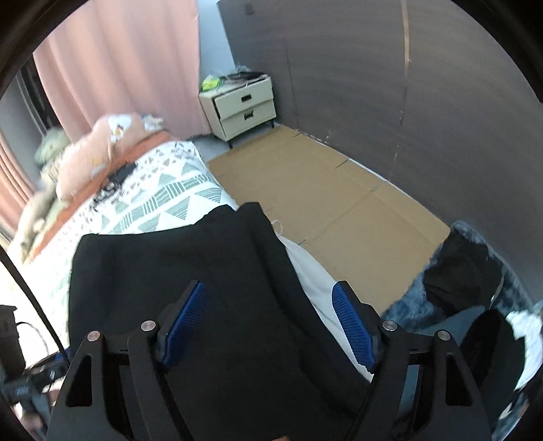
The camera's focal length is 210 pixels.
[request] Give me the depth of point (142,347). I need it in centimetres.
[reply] 5.9 cm or so.
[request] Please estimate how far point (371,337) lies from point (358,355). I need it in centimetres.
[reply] About 1.3 cm, straight-line.
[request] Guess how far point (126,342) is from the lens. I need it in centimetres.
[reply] It's about 6.5 cm away.
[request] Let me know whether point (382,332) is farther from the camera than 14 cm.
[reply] No
